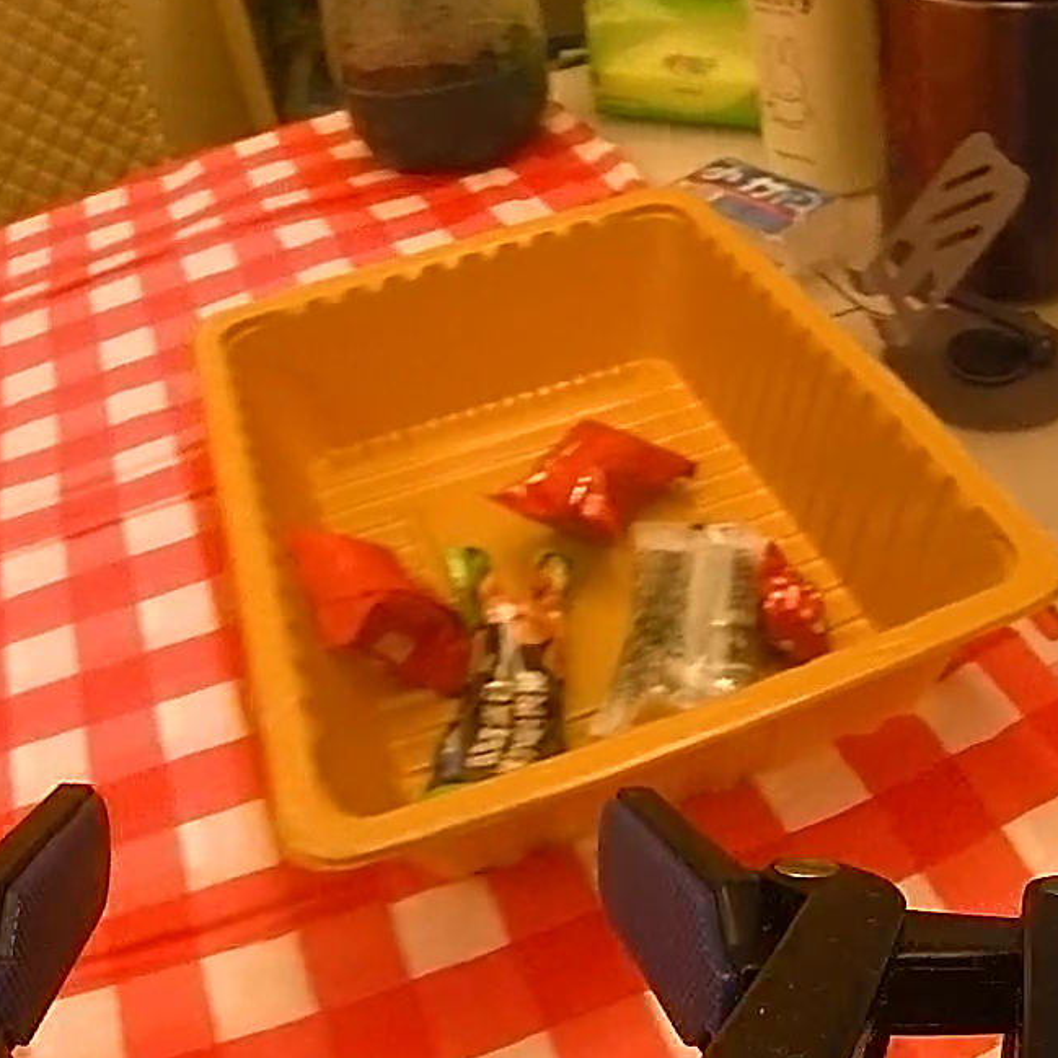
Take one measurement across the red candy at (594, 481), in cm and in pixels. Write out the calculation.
True span: about 3.8 cm
Edges: (558, 441), (630, 521)
Apparent span = sqrt((630 - 558)^2 + (521 - 441)^2) = 108 px
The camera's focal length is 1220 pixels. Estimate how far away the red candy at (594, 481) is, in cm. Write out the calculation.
Distance from the camera = focal length * true span / apparent span = 1220 * 3.8 / 108 = 42.9 cm
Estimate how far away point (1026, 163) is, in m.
0.447
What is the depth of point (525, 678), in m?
0.359
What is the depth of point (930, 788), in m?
0.317
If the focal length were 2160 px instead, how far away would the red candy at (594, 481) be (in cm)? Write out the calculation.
Distance from the camera = focal length * true span / apparent span = 2160 * 3.8 / 108 = 76.0 cm
